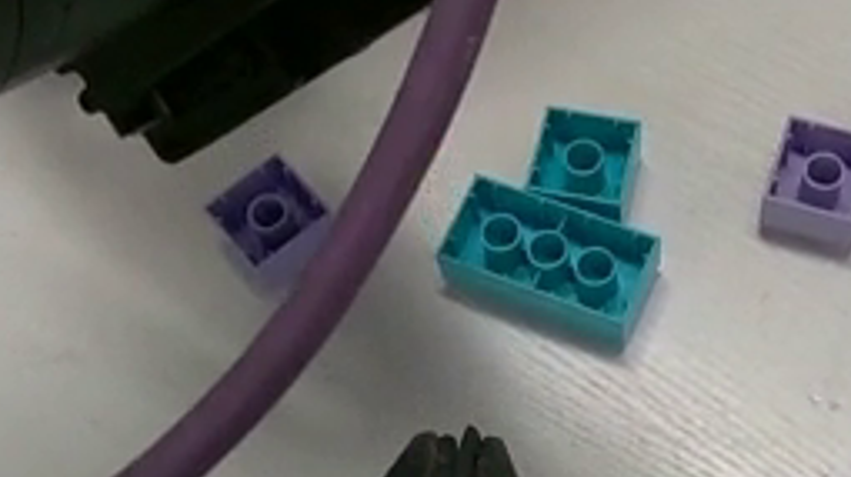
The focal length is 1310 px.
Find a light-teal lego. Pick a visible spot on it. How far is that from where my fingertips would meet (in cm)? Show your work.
Where the fingertips would meet: at (459, 469), depth ≈ 14.9 cm
Light-teal lego: at (562, 268), depth ≈ 41.0 cm
Forward = object depth - fingertip depth = 41.0 - 14.9 = 26.1 cm
Right of the fingertips ≈ 2.1 cm
Down from the fingertips ≈ -3.4 cm
Distance = √(forward² + right² + down²) = √(26.1² + 2.1² + (-3.4)²) = 26.4 cm
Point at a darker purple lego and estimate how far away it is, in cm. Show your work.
Pixel: (829, 168)
Edge pixels: (805, 241), (837, 129)
Apparent span = √((837 - 805)² + (241 - 129)²) = 116 px
Actual span ≈ 3.8 cm
Depth = focal length × actual span / apparent span = 1310 × 3.8 / 116 = 42.9 cm
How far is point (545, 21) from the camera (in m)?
0.469
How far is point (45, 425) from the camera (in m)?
0.427
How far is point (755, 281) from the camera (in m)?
0.422
